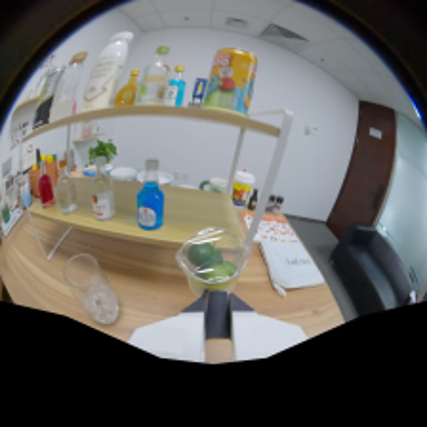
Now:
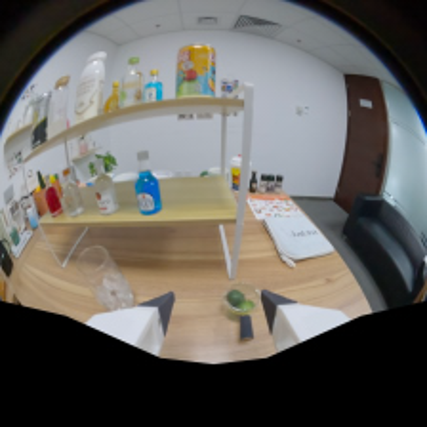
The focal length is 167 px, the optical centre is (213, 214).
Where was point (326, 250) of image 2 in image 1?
[317, 281]
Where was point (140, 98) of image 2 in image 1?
[161, 96]
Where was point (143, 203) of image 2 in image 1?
[144, 217]
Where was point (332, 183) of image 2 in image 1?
[327, 208]
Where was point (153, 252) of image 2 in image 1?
[143, 261]
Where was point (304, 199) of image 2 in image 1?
[296, 218]
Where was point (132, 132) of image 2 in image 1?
[138, 124]
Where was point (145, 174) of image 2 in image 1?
[151, 186]
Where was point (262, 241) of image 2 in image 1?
[255, 264]
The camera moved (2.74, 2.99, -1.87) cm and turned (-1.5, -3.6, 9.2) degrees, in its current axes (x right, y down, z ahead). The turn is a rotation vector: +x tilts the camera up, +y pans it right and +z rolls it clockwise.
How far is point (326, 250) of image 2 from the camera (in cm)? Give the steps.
Match in image 1: (317, 281)
Lens distortion: too large to triangulate
Estimated depth ≈ 38.0 cm
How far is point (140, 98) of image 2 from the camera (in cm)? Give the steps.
Match in image 1: (161, 96)
Lens distortion: too large to triangulate
Estimated depth ≈ 17.3 cm
